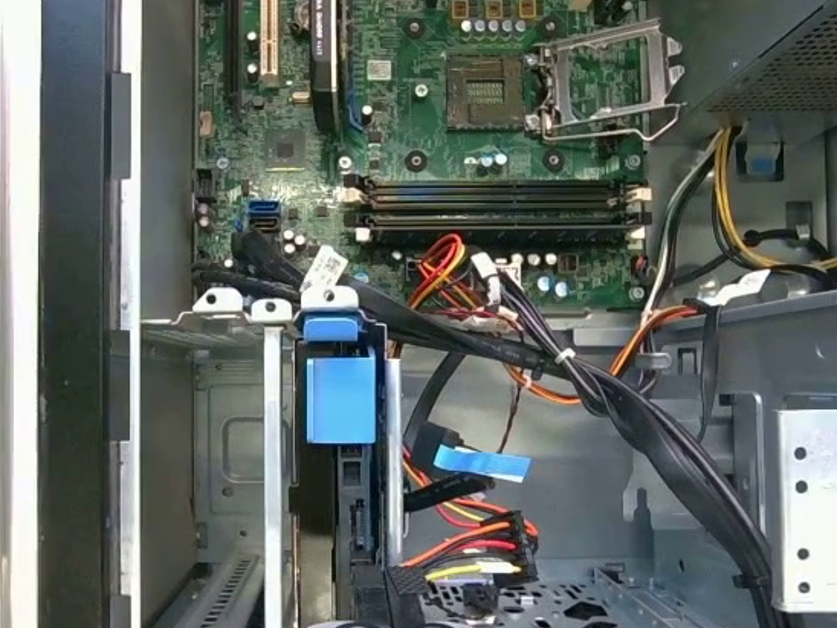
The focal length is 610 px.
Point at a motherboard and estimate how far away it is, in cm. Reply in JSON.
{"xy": [371, 121], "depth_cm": 32.9}
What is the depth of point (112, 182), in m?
0.175
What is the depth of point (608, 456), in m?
0.340
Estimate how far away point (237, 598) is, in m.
0.260
